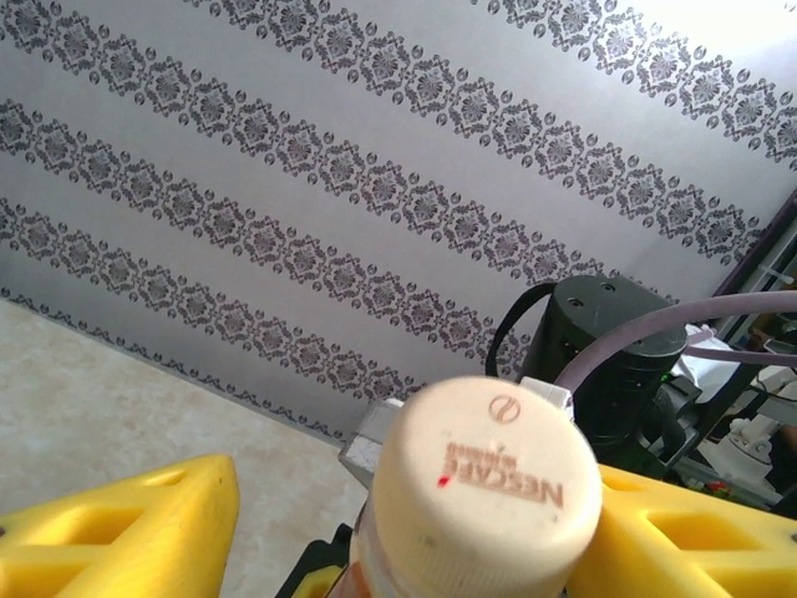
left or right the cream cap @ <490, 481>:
Right
